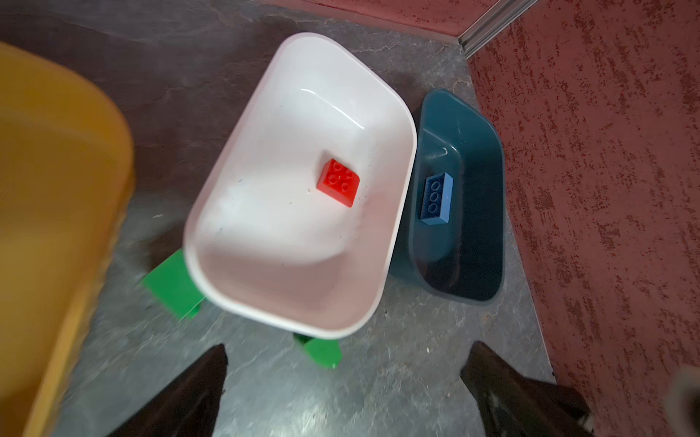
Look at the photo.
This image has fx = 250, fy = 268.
Where should a text box go to avoid covering the yellow container at column 66, row 146, right or left?
=> right
Which half, bottom or top, does the yellow container at column 66, row 146 occupy after the frame is given a three-quarter turn anticlockwise?
=> top
